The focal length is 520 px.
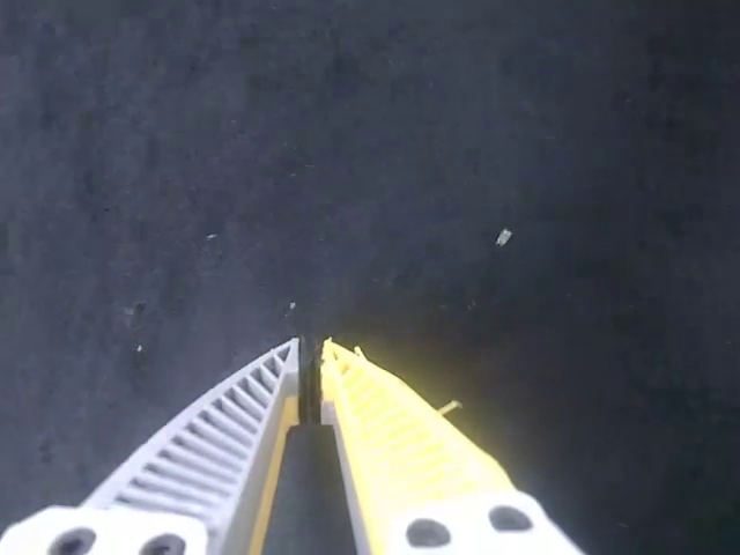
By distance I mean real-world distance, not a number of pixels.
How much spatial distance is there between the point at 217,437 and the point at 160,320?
0.207ft

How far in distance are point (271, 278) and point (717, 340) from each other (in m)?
0.113

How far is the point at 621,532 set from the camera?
0.412 feet

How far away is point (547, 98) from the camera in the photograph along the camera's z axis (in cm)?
14.0

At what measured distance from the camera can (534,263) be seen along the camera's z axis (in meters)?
0.135

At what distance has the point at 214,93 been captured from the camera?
0.150 metres

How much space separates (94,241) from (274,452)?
0.087 m

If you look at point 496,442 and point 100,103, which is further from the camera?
point 100,103

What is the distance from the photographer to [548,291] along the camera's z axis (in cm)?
13.4

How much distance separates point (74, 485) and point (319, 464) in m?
0.070

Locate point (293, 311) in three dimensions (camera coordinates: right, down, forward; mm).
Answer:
(-17, 11, 141)

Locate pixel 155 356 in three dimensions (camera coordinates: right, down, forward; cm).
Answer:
(-5.5, 2.3, 14.4)

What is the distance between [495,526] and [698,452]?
0.081 m

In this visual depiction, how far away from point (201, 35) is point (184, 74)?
0.041ft

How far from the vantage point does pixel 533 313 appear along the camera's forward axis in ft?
0.438

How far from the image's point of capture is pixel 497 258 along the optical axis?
0.446 feet

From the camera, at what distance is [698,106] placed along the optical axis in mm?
135

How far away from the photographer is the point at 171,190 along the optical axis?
0.485 ft

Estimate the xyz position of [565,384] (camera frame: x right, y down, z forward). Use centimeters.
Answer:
(5.2, 2.8, 13.1)
